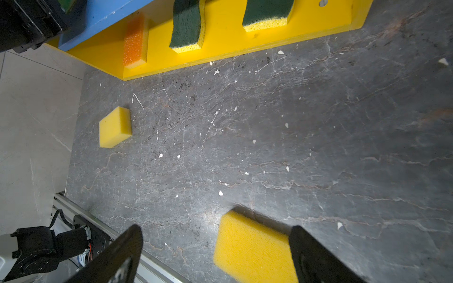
The range from the camera to the orange sponge at (136, 39) is 39 cm.
The yellow sponge at (115, 131) lies ahead of the gripper tips, along the gripper axis, by 30 cm.
Measured from the fingertips in the gripper frame, the blue board at (106, 12) lies 15 cm left, 14 cm up and 22 cm forward.
For a straight-on approach to the orange sponge at (136, 39), shift the end effector 19 cm left and 12 cm up.
